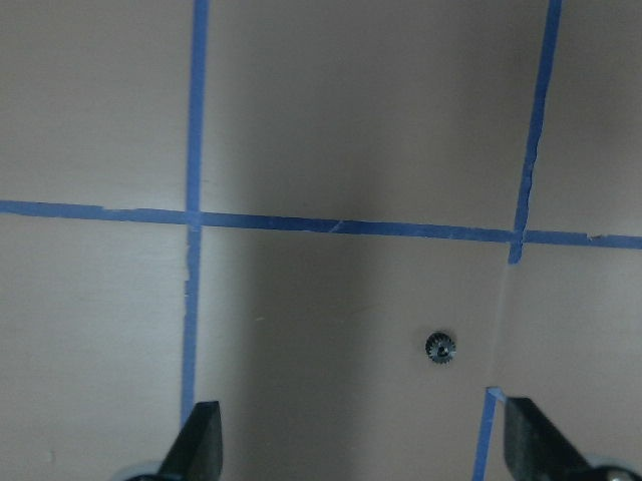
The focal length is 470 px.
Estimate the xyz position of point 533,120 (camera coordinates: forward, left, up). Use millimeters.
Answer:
(339, -153, 89)

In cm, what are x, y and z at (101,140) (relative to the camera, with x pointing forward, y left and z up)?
(32.5, 15.5, 7.1)

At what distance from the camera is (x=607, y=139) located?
345 millimetres

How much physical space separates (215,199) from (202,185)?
0.013 m

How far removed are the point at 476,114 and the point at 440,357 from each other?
18.6cm

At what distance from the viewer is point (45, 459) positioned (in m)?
0.366

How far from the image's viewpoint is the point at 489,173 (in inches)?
13.58

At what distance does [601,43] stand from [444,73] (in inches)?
4.55

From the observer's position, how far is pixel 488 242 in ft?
1.163

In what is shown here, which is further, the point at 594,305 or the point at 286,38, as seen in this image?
the point at 594,305

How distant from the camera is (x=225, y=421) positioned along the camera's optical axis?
14.54 inches

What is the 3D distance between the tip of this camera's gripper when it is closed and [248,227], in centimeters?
20.6

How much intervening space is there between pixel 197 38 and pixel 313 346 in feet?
0.780

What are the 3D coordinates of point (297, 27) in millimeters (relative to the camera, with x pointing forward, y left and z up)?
(319, 18, 147)

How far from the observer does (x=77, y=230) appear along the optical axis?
1.100ft

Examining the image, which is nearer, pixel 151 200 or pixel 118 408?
pixel 151 200

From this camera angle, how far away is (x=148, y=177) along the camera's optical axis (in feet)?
1.087

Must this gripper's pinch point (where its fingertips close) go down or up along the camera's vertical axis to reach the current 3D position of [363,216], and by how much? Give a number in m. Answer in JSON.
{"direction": "up", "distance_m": 0.076}

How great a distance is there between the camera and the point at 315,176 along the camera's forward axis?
338 mm

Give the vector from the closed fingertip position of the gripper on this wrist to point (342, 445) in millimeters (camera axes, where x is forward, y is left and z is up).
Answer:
(219, -3, -108)

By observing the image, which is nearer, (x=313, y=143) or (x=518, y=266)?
(x=313, y=143)

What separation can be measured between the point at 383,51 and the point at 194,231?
0.612 feet

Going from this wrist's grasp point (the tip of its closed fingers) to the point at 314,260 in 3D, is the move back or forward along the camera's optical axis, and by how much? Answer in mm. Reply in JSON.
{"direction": "forward", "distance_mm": 189}

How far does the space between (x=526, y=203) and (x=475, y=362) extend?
13.1 cm

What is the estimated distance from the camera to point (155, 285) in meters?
0.346
